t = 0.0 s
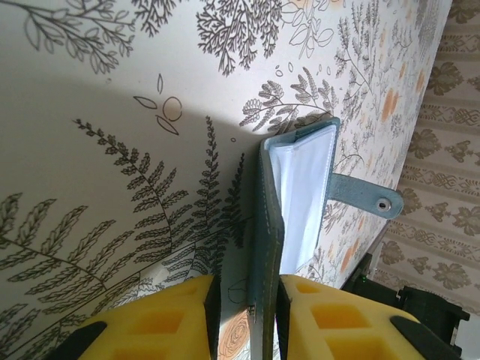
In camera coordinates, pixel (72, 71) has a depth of six centimetres.
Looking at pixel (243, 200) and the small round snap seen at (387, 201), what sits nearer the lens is pixel (243, 200).
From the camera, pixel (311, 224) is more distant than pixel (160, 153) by ten centimetres.
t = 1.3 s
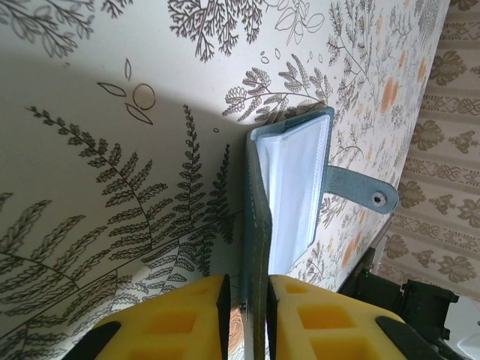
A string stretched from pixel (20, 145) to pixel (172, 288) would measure eight centimetres.
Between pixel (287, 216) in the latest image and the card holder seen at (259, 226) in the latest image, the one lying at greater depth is pixel (287, 216) in the latest image.
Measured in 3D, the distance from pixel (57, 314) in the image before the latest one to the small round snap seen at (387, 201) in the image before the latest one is sixteen centimetres.
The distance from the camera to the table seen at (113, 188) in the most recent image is eight centimetres.
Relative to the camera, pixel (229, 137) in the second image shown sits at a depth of twelve centimetres.
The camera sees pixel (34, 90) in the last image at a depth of six centimetres.
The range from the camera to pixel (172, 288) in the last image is eleven centimetres.
